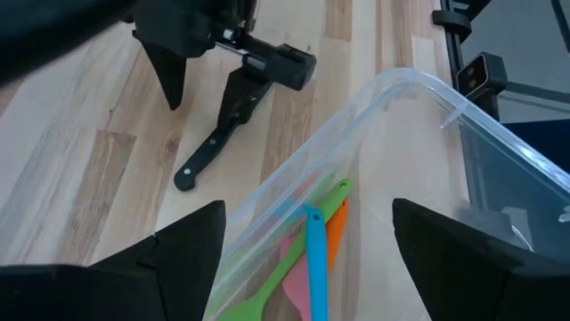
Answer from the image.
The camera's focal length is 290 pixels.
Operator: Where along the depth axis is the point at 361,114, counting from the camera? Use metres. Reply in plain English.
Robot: Along the camera's viewing axis, the point at 361,114 is 0.169 metres out.
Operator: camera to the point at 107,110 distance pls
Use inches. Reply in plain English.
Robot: The z-distance from the camera to the point at 107,110 is 12.0 inches.
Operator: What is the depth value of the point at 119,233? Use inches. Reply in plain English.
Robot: The point at 119,233 appears at a camera distance of 10.2 inches.
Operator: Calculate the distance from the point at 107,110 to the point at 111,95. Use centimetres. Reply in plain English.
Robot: The Euclidean distance from the point at 107,110 to the point at 111,95 measures 1.8 centimetres.
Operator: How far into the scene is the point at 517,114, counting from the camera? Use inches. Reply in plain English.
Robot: The camera is separated from the point at 517,114 by 62.0 inches.
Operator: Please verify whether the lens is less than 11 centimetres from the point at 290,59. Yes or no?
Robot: No.
